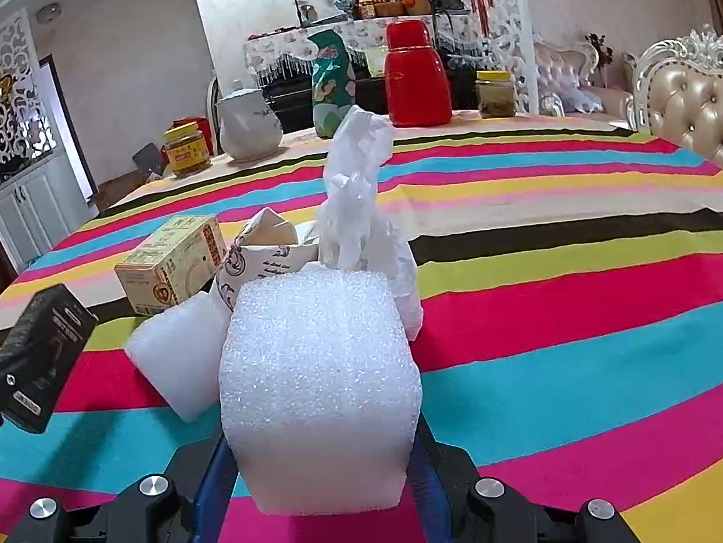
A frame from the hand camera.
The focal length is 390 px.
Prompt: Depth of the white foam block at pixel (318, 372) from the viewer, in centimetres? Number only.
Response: 10.1

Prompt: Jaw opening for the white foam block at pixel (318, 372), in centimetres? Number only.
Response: 5.4

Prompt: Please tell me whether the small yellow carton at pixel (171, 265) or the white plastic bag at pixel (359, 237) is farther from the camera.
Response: small yellow carton

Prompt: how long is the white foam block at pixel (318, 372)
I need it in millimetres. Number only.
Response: 83

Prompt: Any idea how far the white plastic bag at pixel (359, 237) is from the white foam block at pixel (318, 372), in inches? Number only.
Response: 3.7

